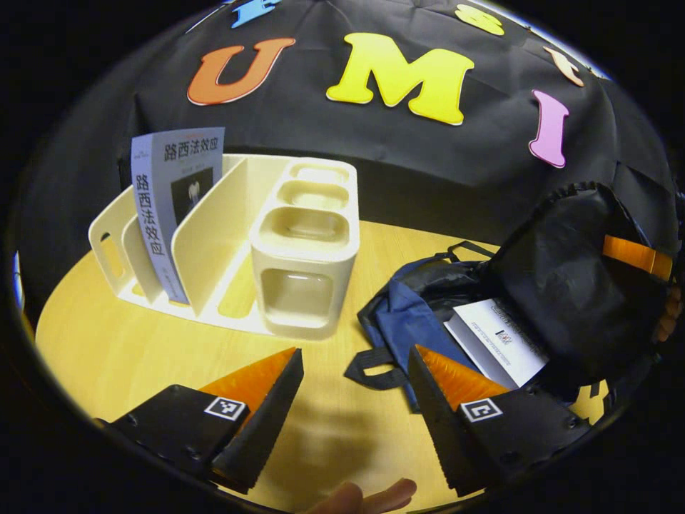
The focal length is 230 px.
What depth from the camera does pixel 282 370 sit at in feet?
0.35

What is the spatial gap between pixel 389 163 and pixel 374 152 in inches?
1.88

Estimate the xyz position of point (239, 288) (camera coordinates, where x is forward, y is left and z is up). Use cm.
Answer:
(31.2, 15.5, -5.2)

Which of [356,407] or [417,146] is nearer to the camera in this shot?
[356,407]

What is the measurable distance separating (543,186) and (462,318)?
1.808 ft

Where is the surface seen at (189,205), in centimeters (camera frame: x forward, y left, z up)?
(23.6, 19.8, 7.4)

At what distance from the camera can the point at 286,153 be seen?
496 mm

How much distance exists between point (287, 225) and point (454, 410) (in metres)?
0.25

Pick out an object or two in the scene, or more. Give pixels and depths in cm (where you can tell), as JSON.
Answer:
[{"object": "table", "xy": [120, 350]}, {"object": "white book", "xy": [499, 338], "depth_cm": 24.3}, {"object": "cream bookshelf", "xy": [249, 243]}, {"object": "blue schoolbag", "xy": [406, 321], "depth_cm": 26.8}]

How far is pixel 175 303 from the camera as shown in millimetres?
252

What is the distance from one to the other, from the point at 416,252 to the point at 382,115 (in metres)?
0.39

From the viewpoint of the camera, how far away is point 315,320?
0.25 m

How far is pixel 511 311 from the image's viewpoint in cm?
28.9

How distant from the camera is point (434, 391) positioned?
0.270 ft

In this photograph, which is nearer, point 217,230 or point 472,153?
point 217,230

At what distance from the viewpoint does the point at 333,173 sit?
12.98 inches

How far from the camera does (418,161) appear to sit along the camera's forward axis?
49.4cm

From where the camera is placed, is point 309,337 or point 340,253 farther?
point 309,337
